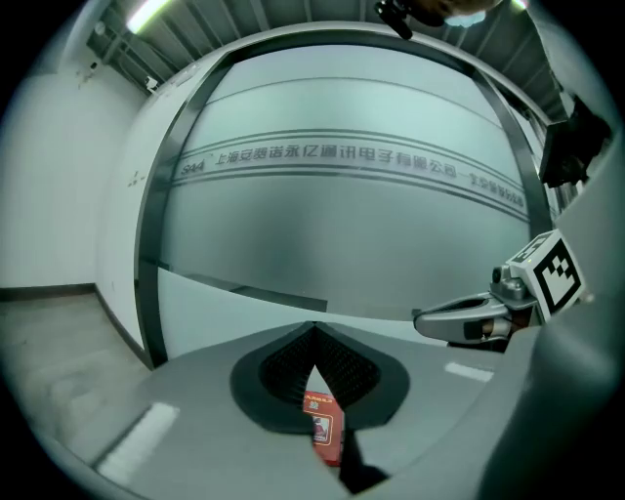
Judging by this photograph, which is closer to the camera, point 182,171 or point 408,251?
point 408,251

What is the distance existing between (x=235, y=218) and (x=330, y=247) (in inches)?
12.17

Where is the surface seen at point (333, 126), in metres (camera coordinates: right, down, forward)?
(0.071, -0.398, 0.394)

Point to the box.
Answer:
(324, 431)

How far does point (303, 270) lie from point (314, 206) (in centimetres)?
17.9

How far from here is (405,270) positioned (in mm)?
362

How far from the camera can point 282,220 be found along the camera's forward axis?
1.347ft

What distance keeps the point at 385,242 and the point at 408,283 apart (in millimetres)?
134

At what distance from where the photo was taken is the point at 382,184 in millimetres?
373

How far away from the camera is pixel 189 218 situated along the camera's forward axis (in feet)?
1.528

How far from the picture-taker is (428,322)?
13.2 cm

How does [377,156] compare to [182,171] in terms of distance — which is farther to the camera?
[182,171]

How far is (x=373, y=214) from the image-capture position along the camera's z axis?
375mm

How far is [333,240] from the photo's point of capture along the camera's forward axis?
38.9cm

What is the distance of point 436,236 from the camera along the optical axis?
1.147ft

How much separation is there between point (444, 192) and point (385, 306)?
0.390 m

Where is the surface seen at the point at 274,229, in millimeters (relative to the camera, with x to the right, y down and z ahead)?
(-105, -58, 414)
